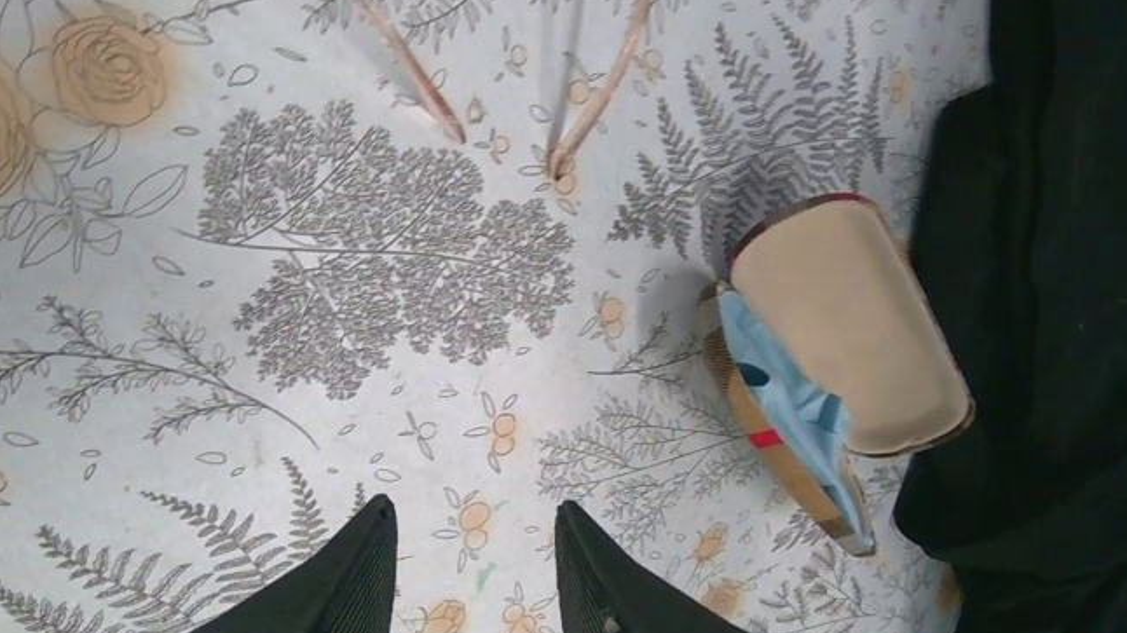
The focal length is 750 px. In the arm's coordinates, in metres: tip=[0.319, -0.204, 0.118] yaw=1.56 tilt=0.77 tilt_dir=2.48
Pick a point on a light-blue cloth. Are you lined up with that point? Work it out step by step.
Light-blue cloth: pixel (791, 408)
Where the gripper would land if it went straight down: (308, 390)
Error right in the image ~ 0.184 m
Error up in the image ~ -0.021 m
Image right, in the arm's axes = (cos(yaw), sin(yaw)) = (cos(1.56), sin(1.56)) = (0.011, 1.000)
Image up, in the arm's axes = (-sin(yaw), cos(yaw)) = (-1.000, 0.011)
Move = error right * image right + error up * image up = 0.184 * (0.011, 1.000) + (-0.021) * (-1.000, 0.011) = (0.023, 0.184) m
Goal = tip + move = (0.319, -0.204) + (0.023, 0.184) = (0.342, -0.020) m
Length of the move = sqrt(0.023**2 + 0.184**2) = 0.185 m
Lined up (within 0.02 m)? 0.185 >= 0.02, so no
